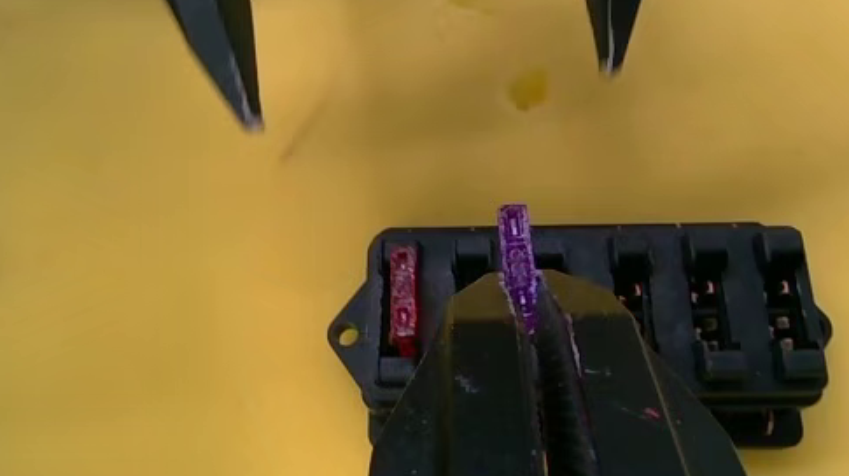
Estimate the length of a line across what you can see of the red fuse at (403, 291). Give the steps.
Real size ≈ 2.2 cm
Opposite edges: (403, 247), (403, 356)
Size in the image = 356 - 247 = 109 px
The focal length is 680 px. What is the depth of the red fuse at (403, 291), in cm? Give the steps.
Depth = focal length × real size / size in the image = 680 × 2.2 / 109 = 13.7 cm
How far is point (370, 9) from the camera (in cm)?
19.2
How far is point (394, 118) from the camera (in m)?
0.179
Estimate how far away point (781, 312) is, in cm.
13.4
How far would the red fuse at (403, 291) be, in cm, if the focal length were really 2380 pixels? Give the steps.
Depth = focal length × real size / size in the image = 2380 × 2.2 / 109 = 48.0 cm
